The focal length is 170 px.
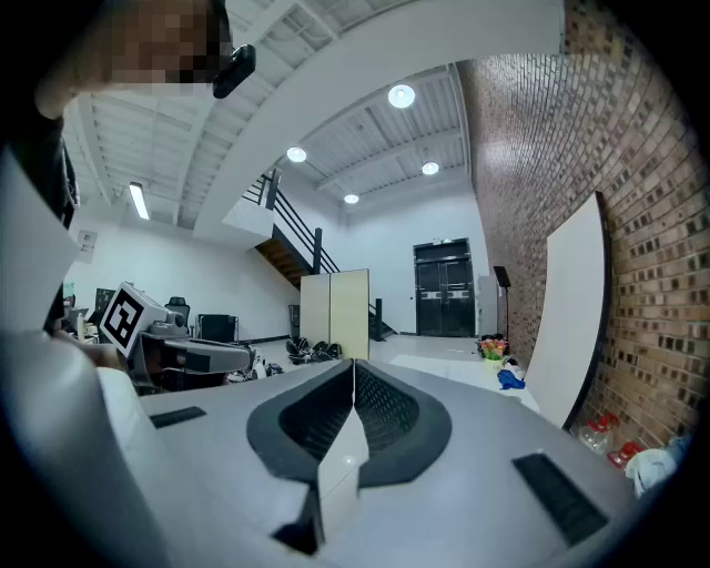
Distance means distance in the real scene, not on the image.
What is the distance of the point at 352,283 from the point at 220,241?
10.451 ft

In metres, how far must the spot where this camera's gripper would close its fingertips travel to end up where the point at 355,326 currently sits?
3.114

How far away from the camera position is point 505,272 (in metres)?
2.395

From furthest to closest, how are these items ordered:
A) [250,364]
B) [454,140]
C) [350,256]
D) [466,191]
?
1. [350,256]
2. [466,191]
3. [454,140]
4. [250,364]

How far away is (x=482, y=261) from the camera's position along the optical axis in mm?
4643

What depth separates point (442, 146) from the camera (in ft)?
13.996

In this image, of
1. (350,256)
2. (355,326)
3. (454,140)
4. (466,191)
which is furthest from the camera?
(350,256)

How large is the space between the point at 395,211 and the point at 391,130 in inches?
119.78

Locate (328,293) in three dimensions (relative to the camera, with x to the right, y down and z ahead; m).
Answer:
(-0.556, 0.318, 3.498)

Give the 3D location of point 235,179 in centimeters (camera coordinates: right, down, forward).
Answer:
(-135.4, -112.8, 148.9)

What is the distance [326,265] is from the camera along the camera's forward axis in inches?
202.85

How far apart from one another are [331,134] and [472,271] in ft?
20.244

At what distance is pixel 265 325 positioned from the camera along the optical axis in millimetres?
4250

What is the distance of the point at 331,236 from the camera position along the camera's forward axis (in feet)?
21.876

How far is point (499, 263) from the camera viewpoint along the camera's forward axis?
3.208 m

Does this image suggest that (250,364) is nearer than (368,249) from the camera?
Yes

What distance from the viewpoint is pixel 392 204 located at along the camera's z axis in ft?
21.372

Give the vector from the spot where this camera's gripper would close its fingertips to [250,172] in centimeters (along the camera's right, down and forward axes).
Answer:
(-112.1, -119.4, 133.5)

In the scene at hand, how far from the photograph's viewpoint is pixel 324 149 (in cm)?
464.6

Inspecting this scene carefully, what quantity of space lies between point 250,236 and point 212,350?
12.253 ft

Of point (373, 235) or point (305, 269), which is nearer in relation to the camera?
point (305, 269)

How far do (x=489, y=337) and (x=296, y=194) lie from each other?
6.970 m

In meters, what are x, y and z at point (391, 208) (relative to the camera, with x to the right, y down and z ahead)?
(1.489, -2.923, 6.530)

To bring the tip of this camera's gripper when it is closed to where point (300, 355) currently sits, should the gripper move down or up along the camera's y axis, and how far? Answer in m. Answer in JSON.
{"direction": "down", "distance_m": 1.442}

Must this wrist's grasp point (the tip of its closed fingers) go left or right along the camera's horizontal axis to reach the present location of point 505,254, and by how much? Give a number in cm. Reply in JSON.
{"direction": "right", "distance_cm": 311.2}

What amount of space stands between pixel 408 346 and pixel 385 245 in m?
3.885

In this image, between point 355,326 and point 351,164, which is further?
point 351,164
